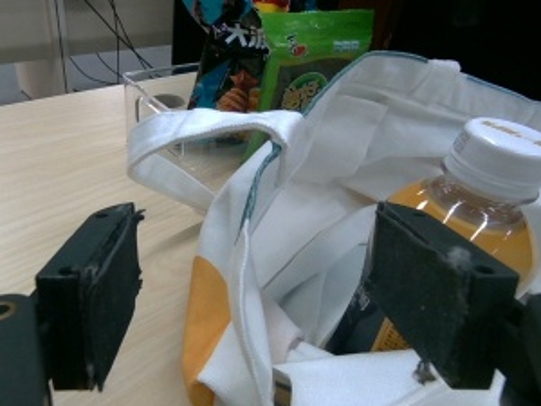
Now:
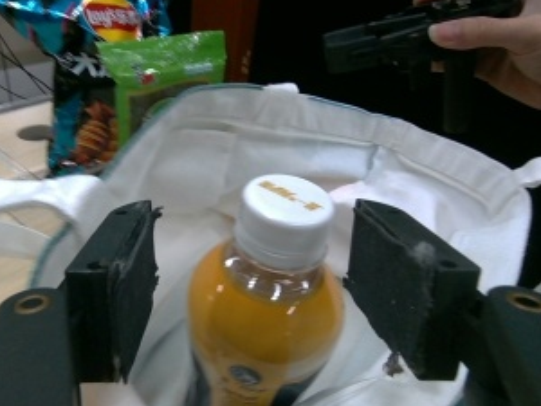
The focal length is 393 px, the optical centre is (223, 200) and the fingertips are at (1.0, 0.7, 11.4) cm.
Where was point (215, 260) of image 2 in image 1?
[410, 190]
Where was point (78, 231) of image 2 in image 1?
[285, 157]
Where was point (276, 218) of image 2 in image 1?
[507, 148]
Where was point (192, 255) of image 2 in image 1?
[320, 221]
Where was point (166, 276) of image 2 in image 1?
[296, 236]
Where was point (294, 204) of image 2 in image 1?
[522, 140]
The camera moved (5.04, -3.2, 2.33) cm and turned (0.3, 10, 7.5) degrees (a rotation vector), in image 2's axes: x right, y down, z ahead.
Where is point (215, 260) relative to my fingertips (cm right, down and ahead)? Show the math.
Match in image 1: (410, 190)
Lens distortion: small
With the camera's turn undone = (410, 190) rotated by (-0.3, -10, -7.5) degrees = (329, 174)
Parallax in x = 329 − 215 = 114 px
Pixels from centre = 329 − 223 = 106 px
Depth = (focal length × move right − pixels from centre × move ahead) ÷ parallax = (393 × 5.04 − 106 × 2.33) ÷ 114 = (1980.72 − 246.98) ÷ 114 = 1733.74 ÷ 114 = 15.2 cm
Right of the camera = (x − centre x) × depth ÷ focal length = (215 − 223) × 15.2 ÷ 393 = -0.3 cm
Down from the camera = (y − centre y) × depth ÷ focal length = (260 − 200) × 15.2 ÷ 393 = 2.3 cm
Offset = (right, down, depth) − fingertips = (-0.3, 2.3, 15.2) − (1.0, 0.7, 11.4) = (-1.3, 1.6, 3.8) cm
Would closing now pinch that exact spot? no
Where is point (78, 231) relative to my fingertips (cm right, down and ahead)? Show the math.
Match in image 1: (285, 157)
Lens distortion: small
With the camera's turn undone = (285, 157) rotated by (-0.3, -10, -7.5) degrees = (210, 156)
Parallax in x = 210 − 78 = 132 px
Pixels from centre = 210 − 223 = -13 px
Depth = (focal length × move right − pixels from centre × move ahead) ÷ parallax = (393 × 5.04 − (-13) × 2.33) ÷ 132 = (1980.72 − (-30.29)) ÷ 132 = 2011.01 ÷ 132 = 15.2 cm
Right of the camera = (x − centre x) × depth ÷ focal length = (78 − 223) × 15.2 ÷ 393 = -5.6 cm
Down from the camera = (y − centre y) × depth ÷ focal length = (231 − 200) × 15.2 ÷ 393 = 1.2 cm
Offset = (right, down, depth) − fingertips = (-5.6, 1.2, 15.2) − (1.0, 0.7, 11.4) = (-6.6, 0.5, 3.8) cm
Would closing now pinch that exact spot? no
